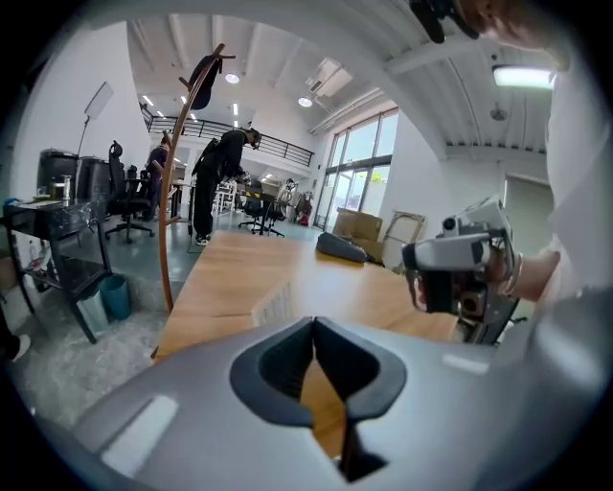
Could you tell me how far apart pixel (184, 224) and pixel (380, 132) really are (m)? Roughly is fine. Leave out the unit.
5.7

Report the point-to-point distance between pixel (358, 261) and pixel (264, 217). Report lengths in m. Roughly is fine. Leave out the unit.
1.5

distance from camera to pixel (358, 261) (m)? Roughly is fine. Leave out the unit.
0.9

Need depth of pixel (372, 173) from the camera. Report lengths in m. Roughly is fine. Leave out the unit.
3.8

Estimate the distance between the camera and pixel (380, 132). Report lengths in m. Roughly is fine. Leave out the unit.
3.4

Check: pixel (264, 217) nearer than 1 m to camera?
no

I want to know how far pixel (308, 244) is from the camera. Report lengths in m. Roughly is fine. Leave out the unit.
1.0

